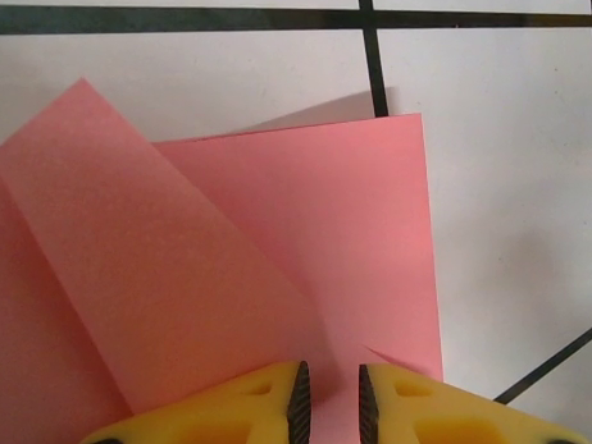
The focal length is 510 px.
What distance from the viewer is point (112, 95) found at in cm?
7.7

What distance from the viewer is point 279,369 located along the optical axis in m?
0.087

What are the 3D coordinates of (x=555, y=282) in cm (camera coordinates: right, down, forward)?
(7.8, 1.8, 14.8)

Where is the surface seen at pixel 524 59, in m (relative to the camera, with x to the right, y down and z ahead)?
(0.063, -0.045, 0.135)

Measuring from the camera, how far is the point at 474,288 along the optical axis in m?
0.127

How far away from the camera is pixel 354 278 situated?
0.101 meters

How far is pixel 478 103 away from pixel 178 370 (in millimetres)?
94

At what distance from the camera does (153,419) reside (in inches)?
2.85

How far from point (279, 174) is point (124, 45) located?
32 mm

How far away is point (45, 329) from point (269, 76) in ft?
0.179

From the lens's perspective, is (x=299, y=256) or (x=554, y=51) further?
(x=554, y=51)

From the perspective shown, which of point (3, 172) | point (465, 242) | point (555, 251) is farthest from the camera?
point (555, 251)

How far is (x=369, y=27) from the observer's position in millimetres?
104

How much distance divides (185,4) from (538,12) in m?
0.106

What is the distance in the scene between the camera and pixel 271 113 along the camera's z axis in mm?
92

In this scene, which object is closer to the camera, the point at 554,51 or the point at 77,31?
the point at 77,31

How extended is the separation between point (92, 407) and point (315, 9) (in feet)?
0.257

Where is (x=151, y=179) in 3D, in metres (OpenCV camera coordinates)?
(-0.022, -0.006, 0.078)

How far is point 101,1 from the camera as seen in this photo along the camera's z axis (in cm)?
7.6

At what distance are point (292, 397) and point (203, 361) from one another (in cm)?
1.6

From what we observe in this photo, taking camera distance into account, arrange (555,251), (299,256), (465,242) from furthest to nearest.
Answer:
(555,251) → (465,242) → (299,256)

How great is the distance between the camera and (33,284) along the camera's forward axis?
0.071 m

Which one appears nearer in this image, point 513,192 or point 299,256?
point 299,256
